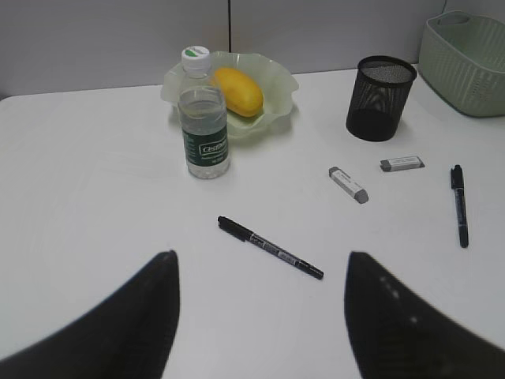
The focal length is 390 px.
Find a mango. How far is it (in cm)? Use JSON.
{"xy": [241, 90], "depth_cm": 60.1}
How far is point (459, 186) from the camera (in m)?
0.514
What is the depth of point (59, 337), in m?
0.074
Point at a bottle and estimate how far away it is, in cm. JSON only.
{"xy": [202, 106], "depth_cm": 45.5}
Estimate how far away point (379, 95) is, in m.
0.544
